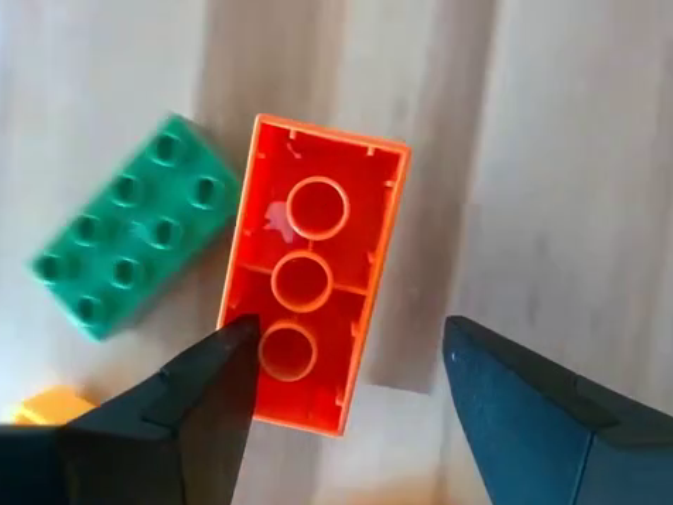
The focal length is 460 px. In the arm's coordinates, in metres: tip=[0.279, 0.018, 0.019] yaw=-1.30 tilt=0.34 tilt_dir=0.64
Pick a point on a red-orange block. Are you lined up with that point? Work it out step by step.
Red-orange block: pixel (325, 174)
Going straight down, the gripper lands at: (360, 339)
Offset right in the image ≈ -0.008 m
Offset up in the image ≈ 0.040 m
Image right, in the arm's axes = (cos(yaw), sin(yaw)) = (cos(-1.30), sin(-1.30)) = (0.267, -0.964)
Image up, in the arm's axes = (-sin(yaw), cos(yaw)) = (0.964, 0.267)
Move = offset right × image right + offset up × image up = -0.008 × (0.267, -0.964) + 0.040 × (0.964, 0.267) = (0.036, 0.018) m
Target = tip + move = (0.279, 0.018) + (0.036, 0.018) = (0.315, 0.036) m
Length of the move = √(0.036² + 0.018²) = 0.040 m
Lined up (within 0.02 m)? 0.040 ≥ 0.02, so no
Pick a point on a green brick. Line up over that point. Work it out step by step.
Green brick: pixel (160, 211)
Going straight down, the gripper lands at: (360, 339)
Offset right in the image ≈ -0.055 m
Offset up in the image ≈ 0.033 m
Image right, in the arm's axes = (cos(yaw), sin(yaw)) = (cos(-1.30), sin(-1.30)) = (0.267, -0.964)
Image up, in the arm's axes = (-sin(yaw), cos(yaw)) = (0.964, 0.267)
Move = offset right × image right + offset up × image up = -0.055 × (0.267, -0.964) + 0.033 × (0.964, 0.267) = (0.017, 0.062) m
Target = tip + move = (0.279, 0.018) + (0.017, 0.062) = (0.296, 0.080) m
Length of the move = √(0.017² + 0.062²) = 0.064 m
Lined up before moving (within 0.02 m)? 0.064 ≥ 0.02, so no
